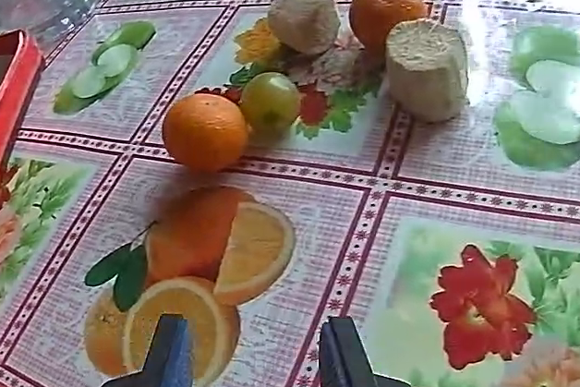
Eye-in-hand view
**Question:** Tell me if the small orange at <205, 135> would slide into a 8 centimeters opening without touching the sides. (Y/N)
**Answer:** Y

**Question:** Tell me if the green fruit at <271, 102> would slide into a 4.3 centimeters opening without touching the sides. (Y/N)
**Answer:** Y

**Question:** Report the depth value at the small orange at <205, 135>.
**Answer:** approx. 22.3 centimeters

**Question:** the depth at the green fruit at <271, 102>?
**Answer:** approx. 23.4 centimeters

